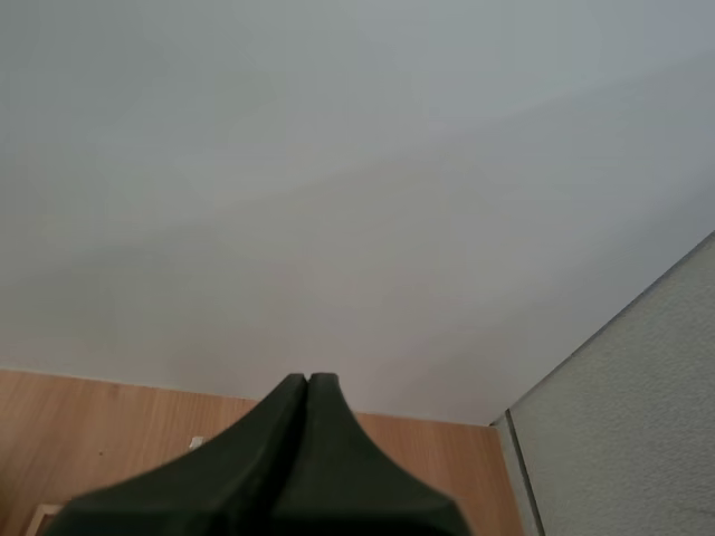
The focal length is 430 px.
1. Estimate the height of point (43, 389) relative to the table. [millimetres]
0 millimeters
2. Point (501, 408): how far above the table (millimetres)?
52 millimeters
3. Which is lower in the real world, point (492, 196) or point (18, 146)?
Point (18, 146)
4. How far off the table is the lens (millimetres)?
556 millimeters
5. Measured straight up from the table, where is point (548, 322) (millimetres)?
253 millimeters
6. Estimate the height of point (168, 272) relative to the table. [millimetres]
229 millimeters
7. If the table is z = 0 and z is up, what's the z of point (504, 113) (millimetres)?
457 millimeters
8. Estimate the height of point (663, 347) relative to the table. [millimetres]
307 millimeters
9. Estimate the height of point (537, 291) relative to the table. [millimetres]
296 millimeters
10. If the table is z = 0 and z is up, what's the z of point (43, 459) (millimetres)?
0 millimeters
